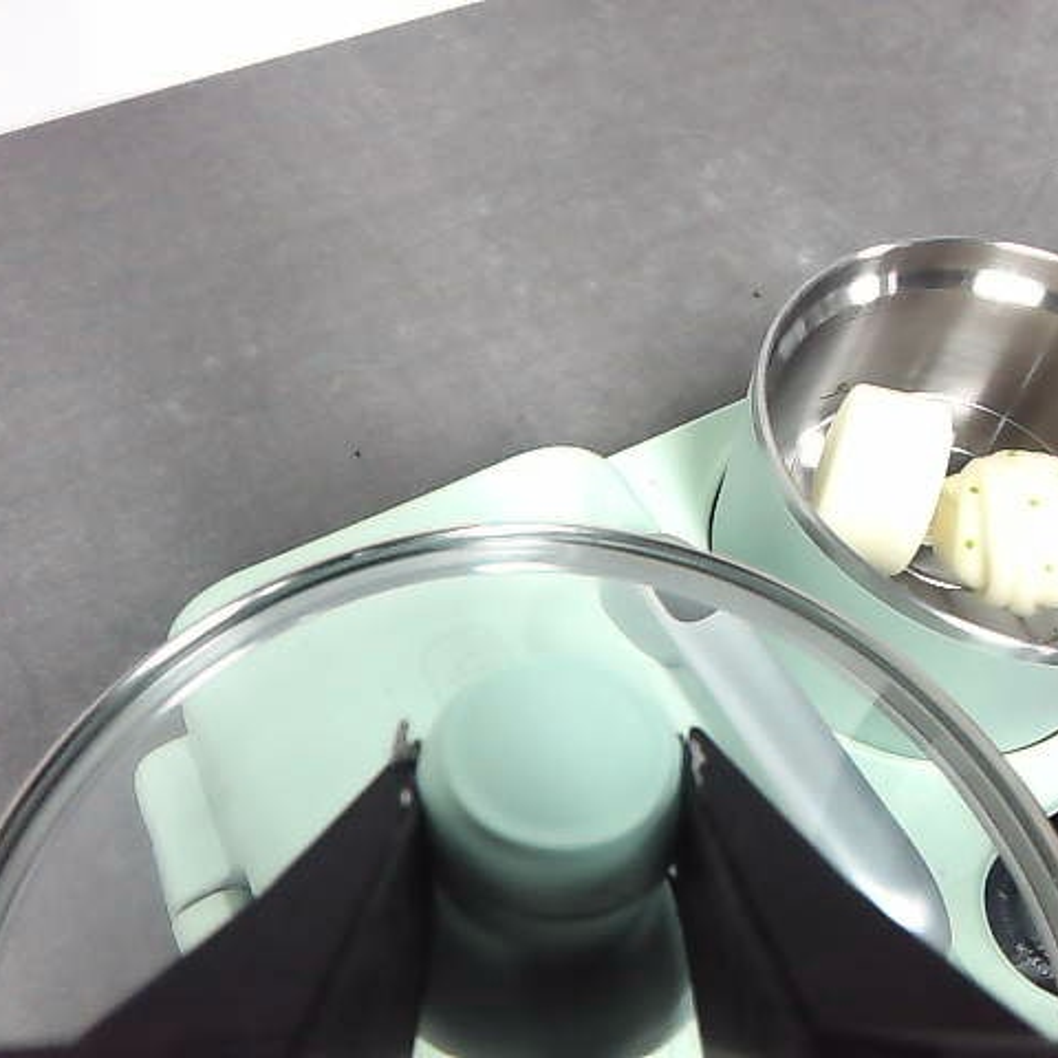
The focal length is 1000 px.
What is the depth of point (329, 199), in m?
0.54
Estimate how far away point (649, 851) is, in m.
0.10
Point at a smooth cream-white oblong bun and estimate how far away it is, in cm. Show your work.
Location: (882, 463)
Opposite edges: (822, 456), (937, 494)
Apparent size = √((937 - 822)² + (494 - 456)²) = 121 px
Actual size ≈ 3.8 cm
Distance = focal length × actual size / apparent size = 1000 × 3.8 / 121 = 31.4 cm
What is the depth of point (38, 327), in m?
0.48
